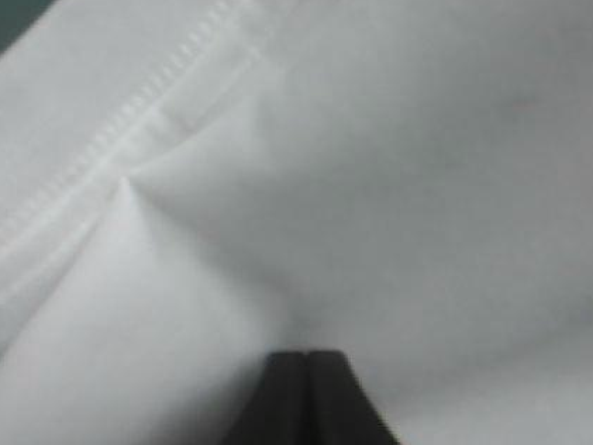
distance from camera to the stitched hem near (x=142, y=120)? Roughly is fine.

~12 cm

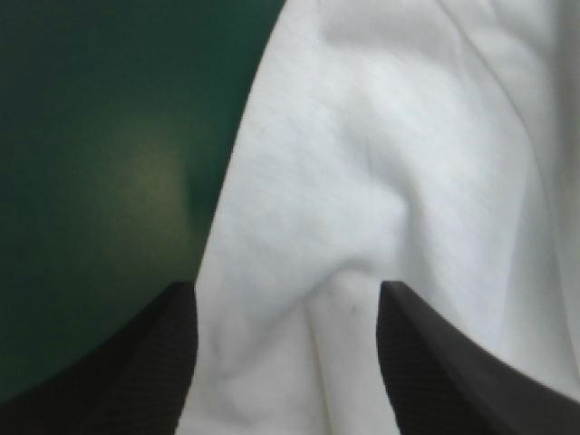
distance from camera to the T-shirt near (x=362, y=181)? Roughly is fine.

~13 cm

